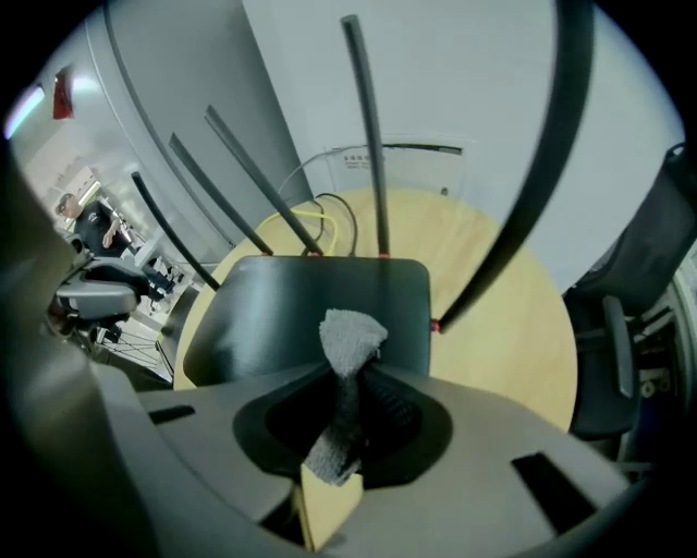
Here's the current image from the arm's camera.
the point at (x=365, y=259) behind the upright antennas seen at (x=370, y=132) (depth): 8.0 centimetres
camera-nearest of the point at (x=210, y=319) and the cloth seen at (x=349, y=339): the cloth seen at (x=349, y=339)
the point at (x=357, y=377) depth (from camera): 9.2 centimetres
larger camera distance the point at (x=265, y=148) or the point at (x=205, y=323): the point at (x=265, y=148)
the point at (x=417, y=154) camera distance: 27.2 centimetres
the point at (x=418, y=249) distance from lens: 22.0 centimetres
